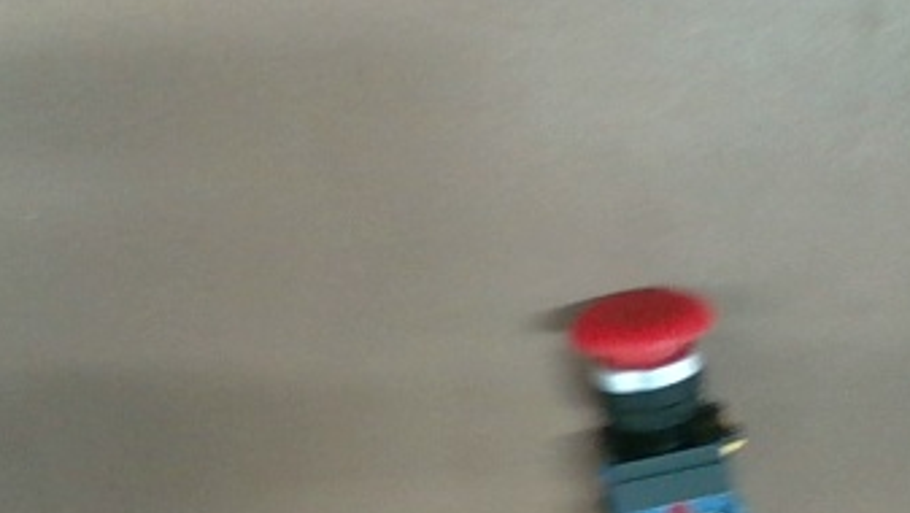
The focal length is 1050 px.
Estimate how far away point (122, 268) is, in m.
0.30
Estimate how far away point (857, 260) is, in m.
0.30
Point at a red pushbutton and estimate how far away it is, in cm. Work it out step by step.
Position in the image: (646, 328)
Endpoints: (573, 328), (711, 328)
Apparent span = 711 − 573 = 138 px
Actual span ≈ 3.6 cm
Depth = focal length × actual span / apparent span = 1050 × 3.6 / 138 = 27.4 cm
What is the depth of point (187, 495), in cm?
31.8
